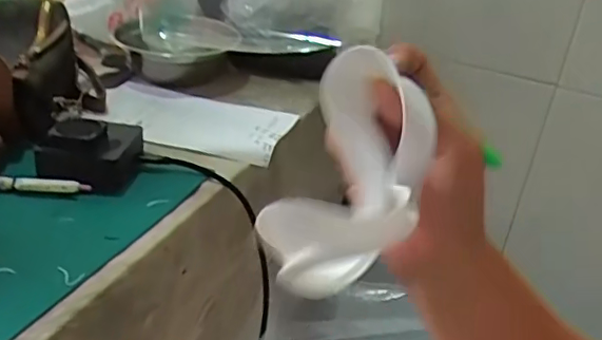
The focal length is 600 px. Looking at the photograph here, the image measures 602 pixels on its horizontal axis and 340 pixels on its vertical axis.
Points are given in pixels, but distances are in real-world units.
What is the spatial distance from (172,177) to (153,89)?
21.5cm

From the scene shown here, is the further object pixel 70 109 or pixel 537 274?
pixel 537 274

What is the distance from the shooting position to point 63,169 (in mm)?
523

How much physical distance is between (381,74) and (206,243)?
1.044 ft

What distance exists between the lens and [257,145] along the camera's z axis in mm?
606

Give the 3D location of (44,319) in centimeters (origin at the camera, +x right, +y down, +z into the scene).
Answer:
(-16.8, 9.8, 39.5)

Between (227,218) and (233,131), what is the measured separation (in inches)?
4.16

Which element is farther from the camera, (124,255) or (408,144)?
(124,255)

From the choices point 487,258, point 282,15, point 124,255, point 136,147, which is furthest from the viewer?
point 282,15

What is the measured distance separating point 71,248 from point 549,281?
0.870 m

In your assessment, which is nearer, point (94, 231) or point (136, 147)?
point (94, 231)

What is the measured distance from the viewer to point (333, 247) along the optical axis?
0.250 metres

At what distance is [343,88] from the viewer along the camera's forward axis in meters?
0.309

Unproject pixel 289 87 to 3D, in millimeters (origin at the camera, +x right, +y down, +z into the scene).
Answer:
(-15, -108, 783)

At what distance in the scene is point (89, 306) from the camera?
16.27 inches

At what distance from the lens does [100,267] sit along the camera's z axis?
0.440 meters

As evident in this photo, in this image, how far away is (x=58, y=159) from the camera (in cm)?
52.2

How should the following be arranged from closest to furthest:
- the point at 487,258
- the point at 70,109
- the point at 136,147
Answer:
the point at 487,258, the point at 136,147, the point at 70,109

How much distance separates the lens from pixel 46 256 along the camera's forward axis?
44.9cm

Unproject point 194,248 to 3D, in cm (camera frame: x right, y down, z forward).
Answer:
(-9.6, 7.1, 54.4)

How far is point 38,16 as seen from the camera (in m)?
0.642

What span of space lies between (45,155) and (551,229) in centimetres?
81.1

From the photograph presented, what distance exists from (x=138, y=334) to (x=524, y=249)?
2.508ft
